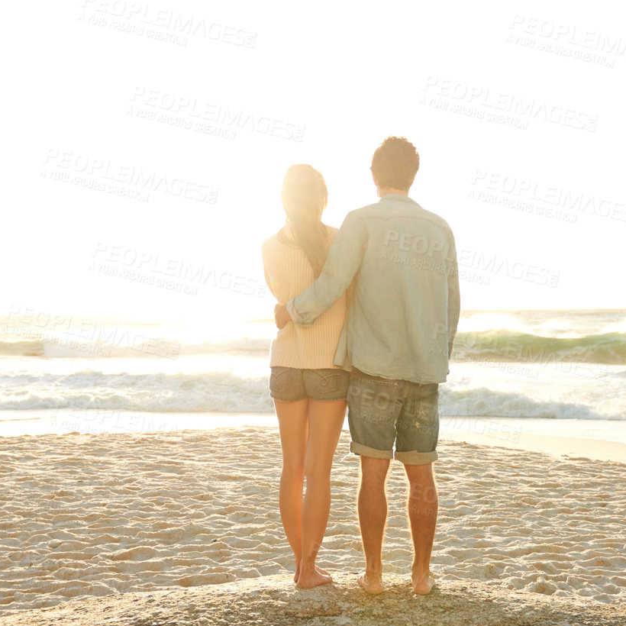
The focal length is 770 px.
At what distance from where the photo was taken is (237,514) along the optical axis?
245 inches

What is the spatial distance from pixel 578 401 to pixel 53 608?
12.8 meters

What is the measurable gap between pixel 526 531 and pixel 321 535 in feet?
10.4

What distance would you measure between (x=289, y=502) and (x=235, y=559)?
1.87 meters

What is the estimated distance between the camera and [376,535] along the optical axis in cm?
319

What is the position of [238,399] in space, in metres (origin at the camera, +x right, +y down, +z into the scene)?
(-1.47, 1.73, 15.19)

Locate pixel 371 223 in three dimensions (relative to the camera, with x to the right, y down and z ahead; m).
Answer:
(0.25, -0.37, 3.21)

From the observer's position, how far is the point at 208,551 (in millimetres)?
5238

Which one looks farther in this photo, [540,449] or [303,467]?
[540,449]

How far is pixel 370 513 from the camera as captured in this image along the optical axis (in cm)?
318

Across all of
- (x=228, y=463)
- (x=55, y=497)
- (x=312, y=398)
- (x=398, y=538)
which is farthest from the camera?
(x=228, y=463)

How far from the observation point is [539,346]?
26627 mm

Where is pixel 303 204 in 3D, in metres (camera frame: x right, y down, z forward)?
(-0.04, -0.45, 3.29)

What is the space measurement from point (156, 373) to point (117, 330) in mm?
20870

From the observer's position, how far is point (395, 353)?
10.2 feet

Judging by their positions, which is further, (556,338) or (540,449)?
(556,338)

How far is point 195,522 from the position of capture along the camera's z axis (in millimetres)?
5978

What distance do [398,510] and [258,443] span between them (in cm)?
345

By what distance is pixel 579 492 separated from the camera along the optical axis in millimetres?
7097

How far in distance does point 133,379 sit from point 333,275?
582 inches

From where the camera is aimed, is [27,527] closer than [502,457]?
Yes

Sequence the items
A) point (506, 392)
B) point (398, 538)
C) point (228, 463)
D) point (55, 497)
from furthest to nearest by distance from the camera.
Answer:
point (506, 392), point (228, 463), point (55, 497), point (398, 538)

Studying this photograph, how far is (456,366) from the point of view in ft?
72.7
